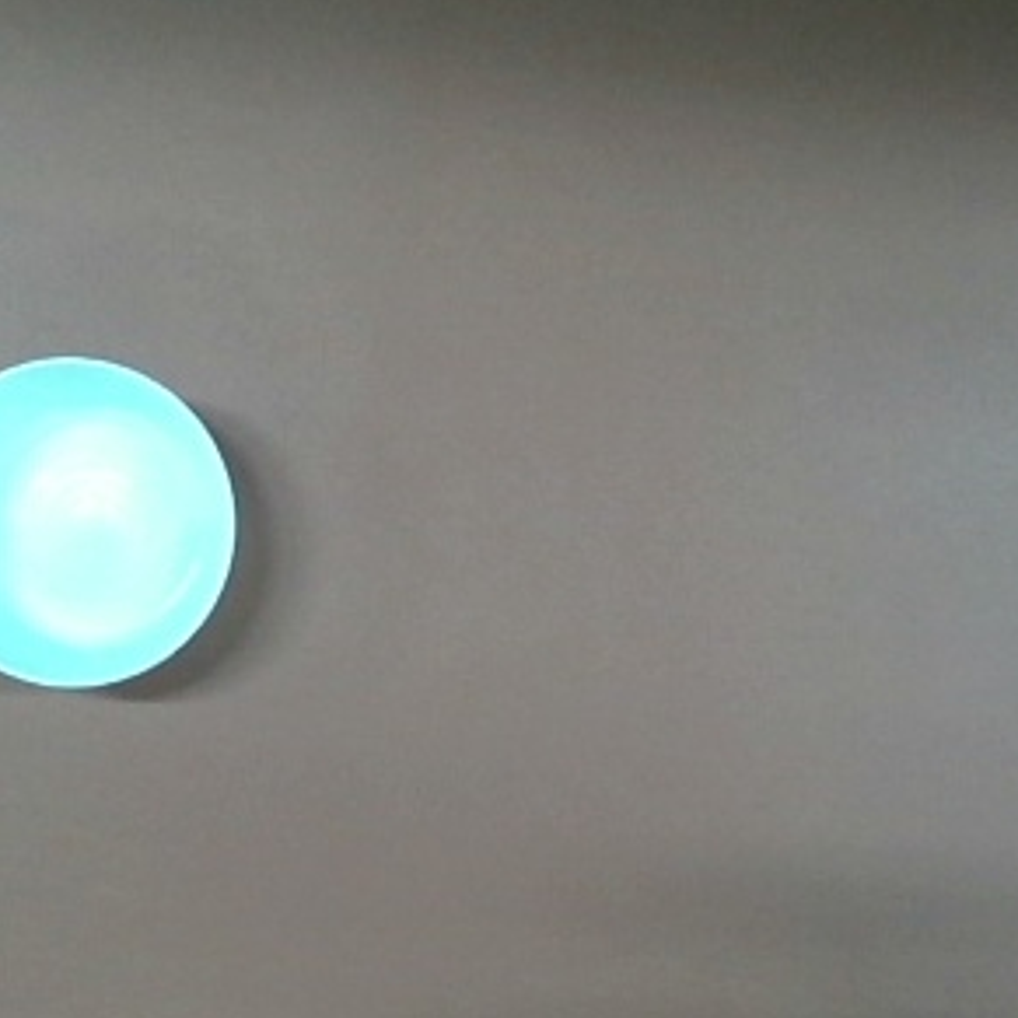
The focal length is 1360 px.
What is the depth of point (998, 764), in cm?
54.4
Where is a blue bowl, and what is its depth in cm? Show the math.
Pixel: (71, 515)
Edge pixels: (69, 358), (69, 687)
Size in the image = 687 - 358 = 329 px
True size ≈ 12.3 cm
Depth = focal length × true size / size in the image = 1360 × 12.3 / 329 = 50.8 cm
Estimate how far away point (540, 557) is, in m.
0.54
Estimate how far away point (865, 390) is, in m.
0.54
